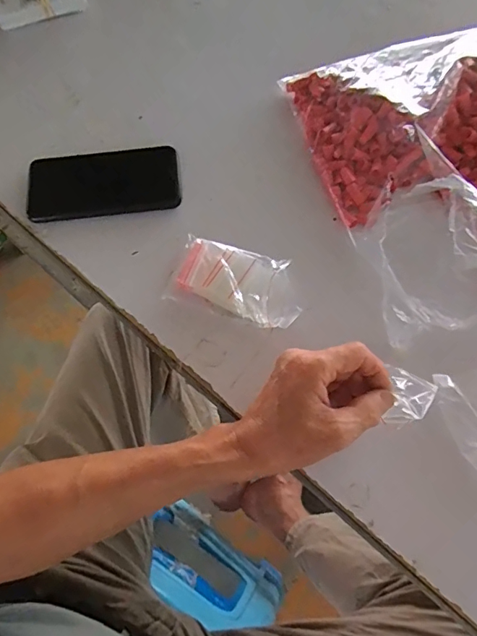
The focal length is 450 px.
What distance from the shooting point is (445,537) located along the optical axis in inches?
15.37

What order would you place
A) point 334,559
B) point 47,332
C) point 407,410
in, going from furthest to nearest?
1. point 47,332
2. point 334,559
3. point 407,410

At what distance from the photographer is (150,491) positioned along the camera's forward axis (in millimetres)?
335

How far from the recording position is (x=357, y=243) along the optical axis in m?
0.450

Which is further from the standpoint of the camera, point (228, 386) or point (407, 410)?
point (228, 386)

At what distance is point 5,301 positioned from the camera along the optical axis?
1.303m

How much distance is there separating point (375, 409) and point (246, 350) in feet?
0.426

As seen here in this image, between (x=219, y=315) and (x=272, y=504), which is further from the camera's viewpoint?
(x=272, y=504)

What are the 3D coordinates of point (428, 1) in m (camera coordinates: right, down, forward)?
(0.272, -0.454, 0.647)

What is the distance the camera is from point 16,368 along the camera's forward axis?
4.112ft

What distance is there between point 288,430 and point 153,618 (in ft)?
0.817

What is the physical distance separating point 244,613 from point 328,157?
63.7 cm

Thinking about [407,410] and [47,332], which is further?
[47,332]

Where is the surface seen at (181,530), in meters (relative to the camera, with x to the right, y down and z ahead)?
(-0.108, 0.403, 0.858)

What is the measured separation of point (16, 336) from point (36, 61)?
845mm

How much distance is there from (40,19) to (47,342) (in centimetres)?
85.8

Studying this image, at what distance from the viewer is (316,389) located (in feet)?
1.058

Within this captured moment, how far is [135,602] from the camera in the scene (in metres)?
0.429

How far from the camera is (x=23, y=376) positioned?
1.263m

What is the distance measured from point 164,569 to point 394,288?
0.502 metres

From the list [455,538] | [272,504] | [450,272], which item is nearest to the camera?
[455,538]

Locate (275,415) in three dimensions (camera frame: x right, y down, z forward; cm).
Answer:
(2.7, 7.1, 32.9)

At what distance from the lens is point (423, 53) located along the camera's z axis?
500 mm
